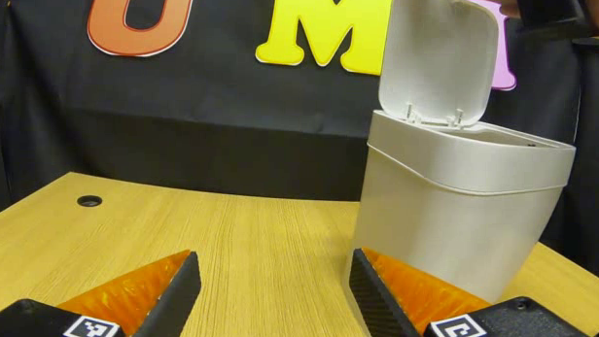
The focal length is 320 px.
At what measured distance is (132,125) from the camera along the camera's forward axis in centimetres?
61.1

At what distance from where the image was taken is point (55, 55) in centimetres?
51.7

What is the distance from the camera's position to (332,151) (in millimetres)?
715

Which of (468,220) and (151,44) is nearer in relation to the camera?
(468,220)

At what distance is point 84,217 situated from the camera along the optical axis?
0.452 metres

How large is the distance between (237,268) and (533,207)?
38.4 cm

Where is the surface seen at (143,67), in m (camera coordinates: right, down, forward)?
(-0.342, -0.244, 0.584)

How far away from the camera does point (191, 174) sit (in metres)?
0.667

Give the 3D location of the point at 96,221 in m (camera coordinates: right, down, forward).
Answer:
(-0.345, 0.117, 0.449)

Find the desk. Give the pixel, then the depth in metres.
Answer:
(246, 260), 0.450 metres

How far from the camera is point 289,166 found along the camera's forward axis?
2.303 feet

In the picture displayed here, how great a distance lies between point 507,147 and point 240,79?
0.563 meters

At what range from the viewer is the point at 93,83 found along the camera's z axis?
0.564 meters

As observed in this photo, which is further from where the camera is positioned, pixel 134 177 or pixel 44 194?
pixel 134 177

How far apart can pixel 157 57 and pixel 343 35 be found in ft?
1.427

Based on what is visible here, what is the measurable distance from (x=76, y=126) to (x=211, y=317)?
1.878 feet

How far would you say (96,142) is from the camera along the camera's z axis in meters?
0.602
